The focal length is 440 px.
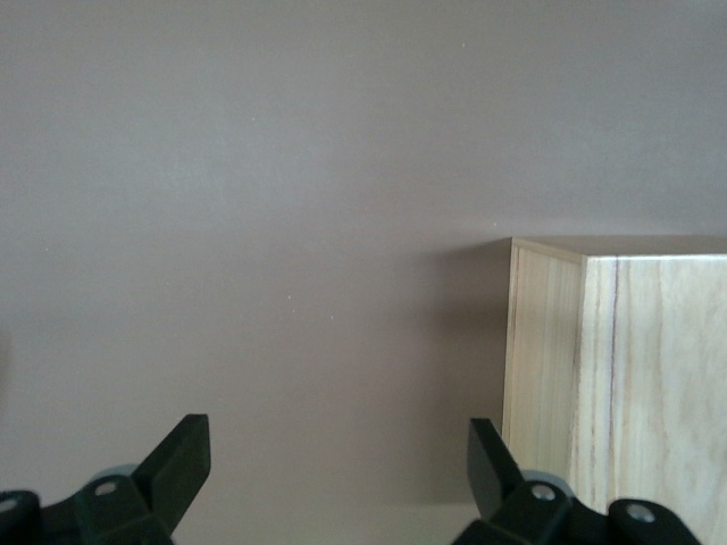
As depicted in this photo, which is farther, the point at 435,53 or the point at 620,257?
the point at 435,53

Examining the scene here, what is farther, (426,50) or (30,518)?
(426,50)

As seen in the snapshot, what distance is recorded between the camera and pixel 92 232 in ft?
1.98

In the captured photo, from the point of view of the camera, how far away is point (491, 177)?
593mm

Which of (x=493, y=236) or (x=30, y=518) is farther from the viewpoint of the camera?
(x=493, y=236)

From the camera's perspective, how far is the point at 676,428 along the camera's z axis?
0.42 m

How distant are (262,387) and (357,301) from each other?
0.618ft

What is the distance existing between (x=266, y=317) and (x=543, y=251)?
1.230 ft

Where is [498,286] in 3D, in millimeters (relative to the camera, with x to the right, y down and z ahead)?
(184, 13, 617)

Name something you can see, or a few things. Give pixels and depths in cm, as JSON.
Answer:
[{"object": "cabinet", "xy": [613, 363], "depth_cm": 41.3}]

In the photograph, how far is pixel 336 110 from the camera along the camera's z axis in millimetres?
579

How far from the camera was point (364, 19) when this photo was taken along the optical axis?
56.0 centimetres

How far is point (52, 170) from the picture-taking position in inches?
23.24

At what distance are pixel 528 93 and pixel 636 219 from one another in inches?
9.01

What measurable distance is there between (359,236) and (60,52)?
0.46m

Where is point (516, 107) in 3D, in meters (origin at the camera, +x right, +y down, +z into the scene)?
(0.197, -0.225, 0.578)

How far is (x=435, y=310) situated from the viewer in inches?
24.49

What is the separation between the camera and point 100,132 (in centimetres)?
58.2
